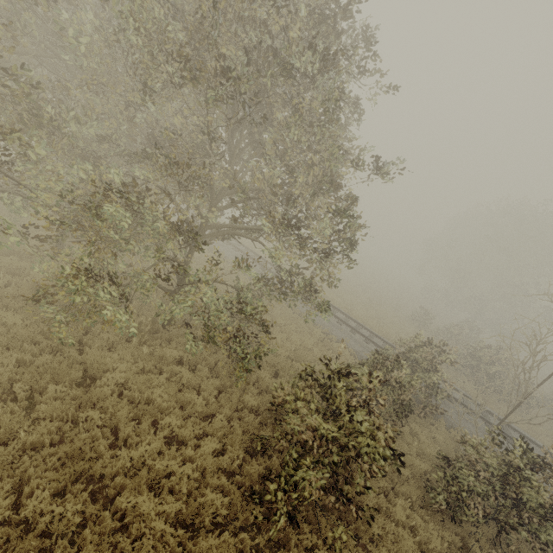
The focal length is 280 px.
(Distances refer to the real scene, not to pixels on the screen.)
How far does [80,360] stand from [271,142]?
8.01 meters

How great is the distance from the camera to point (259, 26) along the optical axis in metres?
5.40

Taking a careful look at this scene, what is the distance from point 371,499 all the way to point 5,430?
905 centimetres

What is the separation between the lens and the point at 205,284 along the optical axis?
7574 millimetres

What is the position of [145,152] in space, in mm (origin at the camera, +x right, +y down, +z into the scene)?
(-3471, -3288, 7332)

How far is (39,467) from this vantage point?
5.40 m

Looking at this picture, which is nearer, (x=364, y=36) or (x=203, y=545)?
(x=203, y=545)

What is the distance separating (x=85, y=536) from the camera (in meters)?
4.60

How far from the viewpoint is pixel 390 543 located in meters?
7.11

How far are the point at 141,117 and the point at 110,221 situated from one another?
5.05 m

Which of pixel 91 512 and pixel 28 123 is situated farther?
pixel 28 123

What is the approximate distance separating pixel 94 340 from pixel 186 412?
3.49 meters

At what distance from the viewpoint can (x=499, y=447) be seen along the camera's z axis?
8797 mm

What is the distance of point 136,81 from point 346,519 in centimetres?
1158

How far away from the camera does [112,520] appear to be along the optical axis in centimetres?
499

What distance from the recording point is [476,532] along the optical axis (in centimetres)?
811

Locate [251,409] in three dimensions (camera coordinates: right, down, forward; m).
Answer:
(-0.85, 4.44, 9.25)

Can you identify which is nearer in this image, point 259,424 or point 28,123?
point 28,123

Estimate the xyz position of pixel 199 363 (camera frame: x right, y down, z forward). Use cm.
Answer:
(-274, 308, 980)

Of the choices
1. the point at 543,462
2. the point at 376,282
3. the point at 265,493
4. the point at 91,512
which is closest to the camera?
the point at 91,512

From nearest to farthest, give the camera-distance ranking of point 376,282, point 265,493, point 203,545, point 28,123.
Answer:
1. point 203,545
2. point 265,493
3. point 28,123
4. point 376,282

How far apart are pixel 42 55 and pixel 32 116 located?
2904 mm
